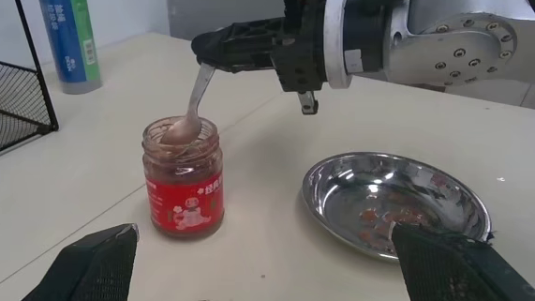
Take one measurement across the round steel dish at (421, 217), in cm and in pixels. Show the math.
Actual size ≈ 13.7 cm
Edge pixels: (305, 178), (486, 239)
Size in pixels = sqrt((486 - 305)^2 + (239 - 178)^2) = 191 px
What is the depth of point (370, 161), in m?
0.333
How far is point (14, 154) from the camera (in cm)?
38.1
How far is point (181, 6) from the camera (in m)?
0.812
